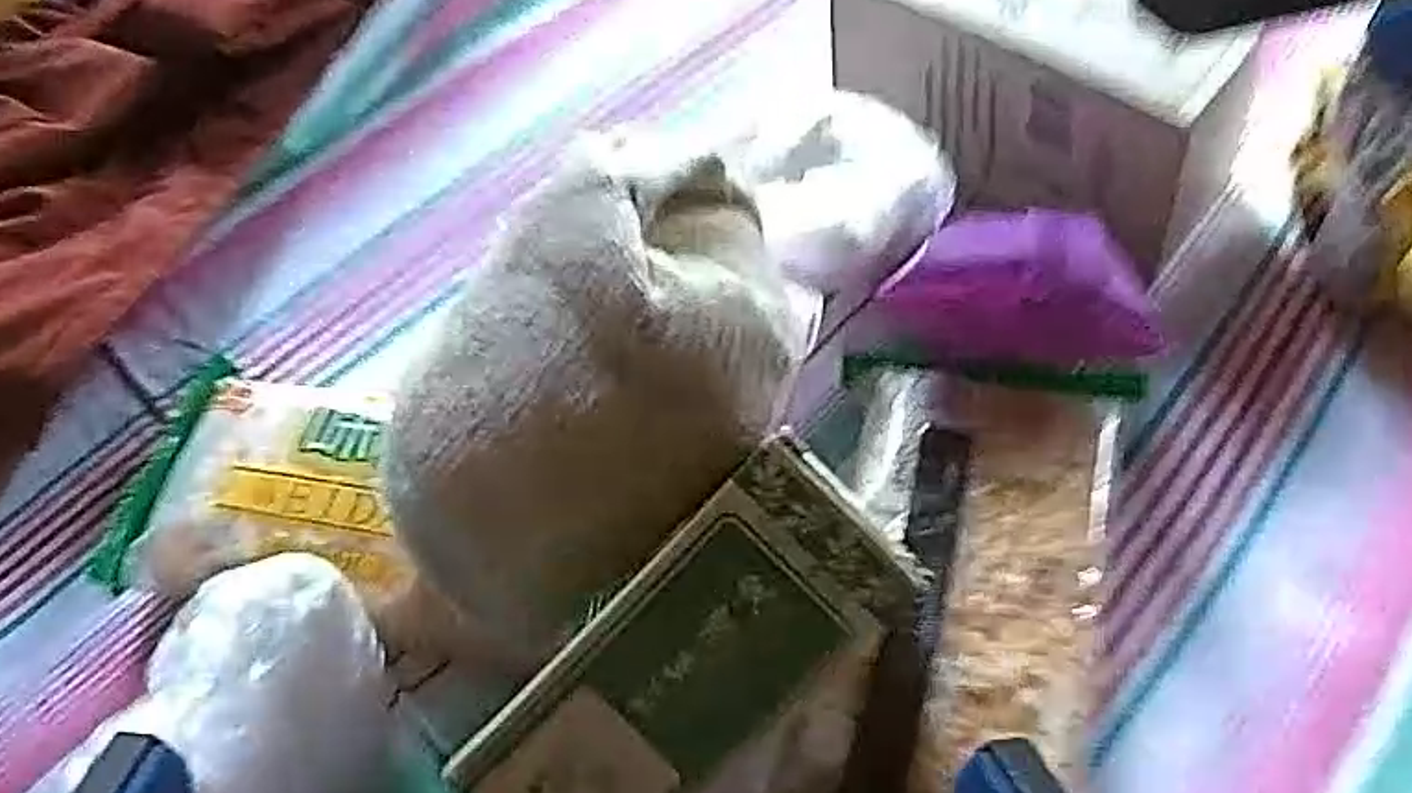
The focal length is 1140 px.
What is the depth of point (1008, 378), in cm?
20.6
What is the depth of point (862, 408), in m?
0.231
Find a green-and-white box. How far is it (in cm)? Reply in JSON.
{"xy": [779, 574], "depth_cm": 15.5}
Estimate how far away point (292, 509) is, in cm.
21.6
